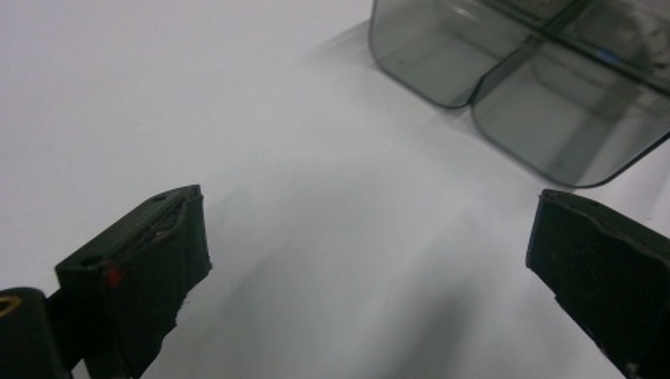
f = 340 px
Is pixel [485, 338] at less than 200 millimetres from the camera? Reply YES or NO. YES
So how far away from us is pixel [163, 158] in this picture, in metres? 0.134 metres
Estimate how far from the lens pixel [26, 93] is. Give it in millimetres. 148 millimetres
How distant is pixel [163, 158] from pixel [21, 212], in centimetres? 4.9 centimetres
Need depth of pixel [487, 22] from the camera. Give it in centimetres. 20.6 centimetres
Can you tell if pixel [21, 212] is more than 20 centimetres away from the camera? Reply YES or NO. NO
